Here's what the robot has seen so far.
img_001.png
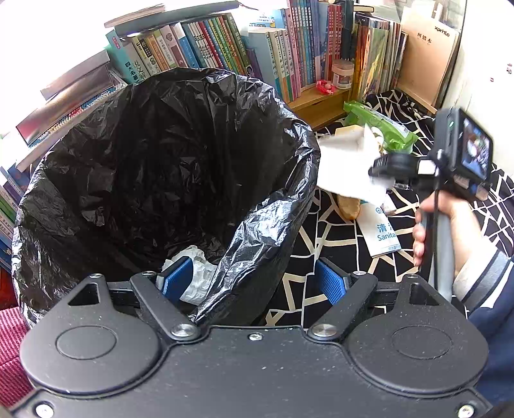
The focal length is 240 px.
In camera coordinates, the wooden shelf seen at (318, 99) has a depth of 0.55 meters.
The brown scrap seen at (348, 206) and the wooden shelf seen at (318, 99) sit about 0.31 meters from each other.
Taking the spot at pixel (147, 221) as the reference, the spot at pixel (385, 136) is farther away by 0.16 meters.
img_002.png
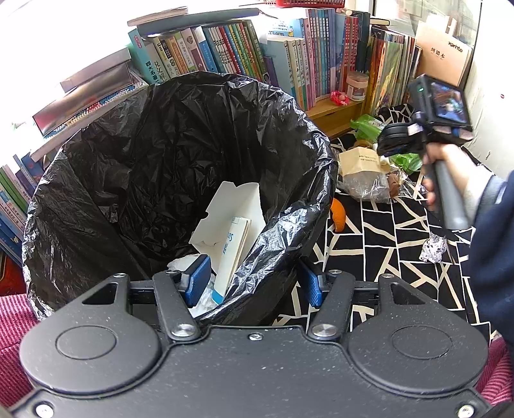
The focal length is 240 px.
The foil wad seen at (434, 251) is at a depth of 0.38 meters.
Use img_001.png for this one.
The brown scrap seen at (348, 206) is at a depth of 0.41 meters.
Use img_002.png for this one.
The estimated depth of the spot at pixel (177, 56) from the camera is 0.32 meters.
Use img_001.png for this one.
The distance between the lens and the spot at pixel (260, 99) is 0.24 meters.
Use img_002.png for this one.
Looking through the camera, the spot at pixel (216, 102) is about 0.29 meters away.
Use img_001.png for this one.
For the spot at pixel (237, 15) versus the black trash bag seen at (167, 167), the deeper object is the spot at pixel (237, 15).
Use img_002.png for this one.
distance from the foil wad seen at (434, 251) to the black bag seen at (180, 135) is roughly 0.50 meters
